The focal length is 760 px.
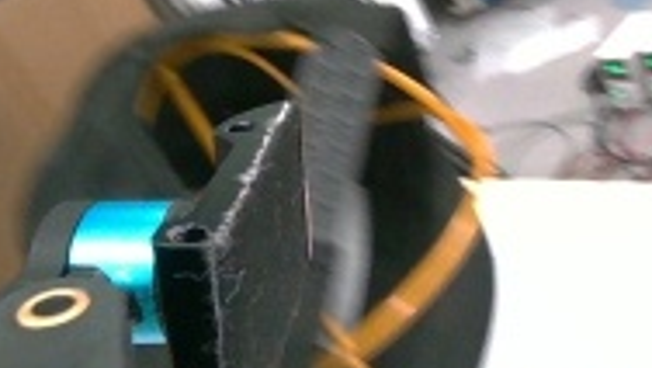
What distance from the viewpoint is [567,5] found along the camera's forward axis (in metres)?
2.35

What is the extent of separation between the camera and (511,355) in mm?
412

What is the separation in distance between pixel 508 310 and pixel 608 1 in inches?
79.31

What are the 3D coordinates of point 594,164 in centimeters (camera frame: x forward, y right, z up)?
(158.5, 58.6, 4.0)

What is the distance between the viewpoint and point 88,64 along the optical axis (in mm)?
1892

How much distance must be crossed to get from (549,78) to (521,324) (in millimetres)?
1677

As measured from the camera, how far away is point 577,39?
6.859 ft

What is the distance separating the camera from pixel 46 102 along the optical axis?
6.097 feet

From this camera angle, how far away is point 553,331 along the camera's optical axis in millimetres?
409

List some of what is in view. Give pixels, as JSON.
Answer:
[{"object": "cap", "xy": [116, 140]}]

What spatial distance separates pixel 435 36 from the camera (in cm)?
272.1

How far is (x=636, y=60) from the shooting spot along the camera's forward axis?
1.58m

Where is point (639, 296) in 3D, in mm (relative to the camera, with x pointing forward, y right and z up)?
(393, 169, -61)
